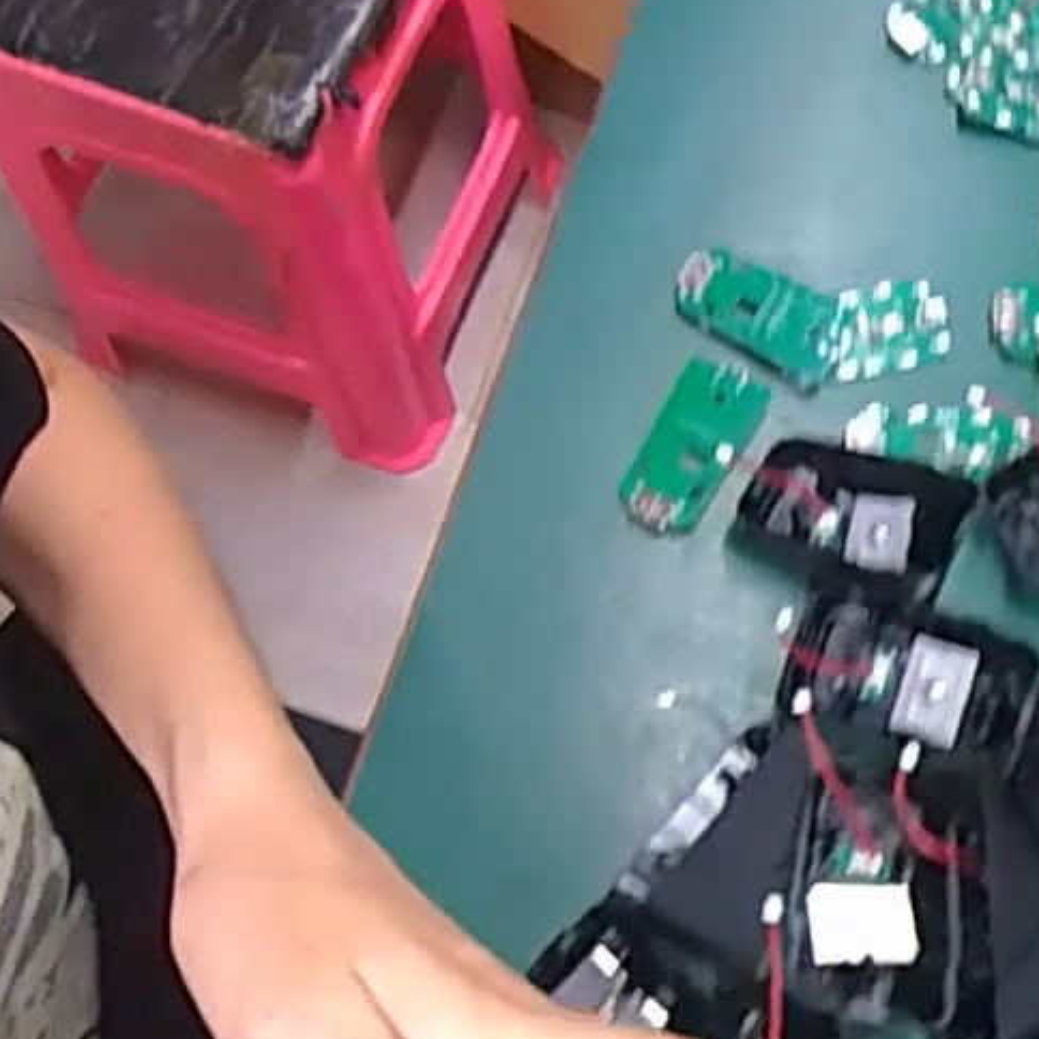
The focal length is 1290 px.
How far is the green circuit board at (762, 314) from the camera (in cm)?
45.6
